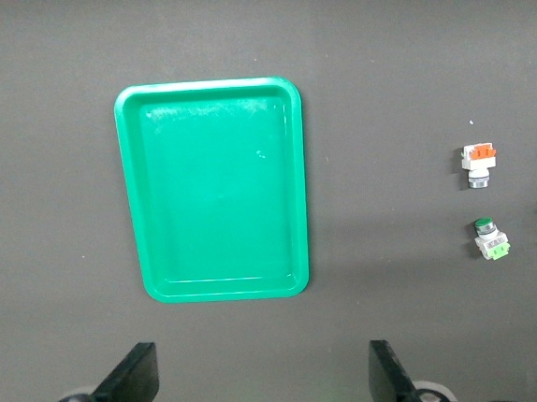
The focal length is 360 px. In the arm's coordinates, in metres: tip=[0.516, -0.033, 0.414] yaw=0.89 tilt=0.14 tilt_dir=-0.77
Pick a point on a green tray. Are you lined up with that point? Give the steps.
Green tray: at (213, 187)
Going straight down, the gripper lands at: (283, 207)
Offset right in the image ≈ -0.108 m
Offset up in the image ≈ 0.033 m
Image right, in the arm's axes = (cos(yaw), sin(yaw)) = (cos(0.89), sin(0.89)) = (0.629, 0.777)
Image up, in the arm's axes = (-sin(yaw), cos(yaw)) = (-0.777, 0.629)
Move = offset right × image right + offset up × image up = -0.108 × (0.629, 0.777) + 0.033 × (-0.777, 0.629) = (-0.094, -0.063) m
Goal = tip + move = (0.516, -0.033) + (-0.094, -0.063) = (0.422, -0.096) m
Length of the move = √((-0.094)² + (-0.063)²) = 0.113 m
Lined up (within 0.02 m)? 0.113 ≥ 0.02, so no
